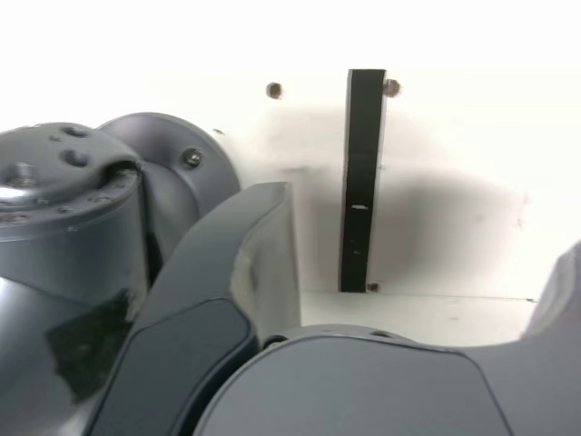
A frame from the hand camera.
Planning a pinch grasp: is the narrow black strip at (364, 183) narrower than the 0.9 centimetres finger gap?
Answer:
Nope.
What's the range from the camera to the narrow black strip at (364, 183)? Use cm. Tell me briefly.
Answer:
About 21.8 centimetres from the camera.
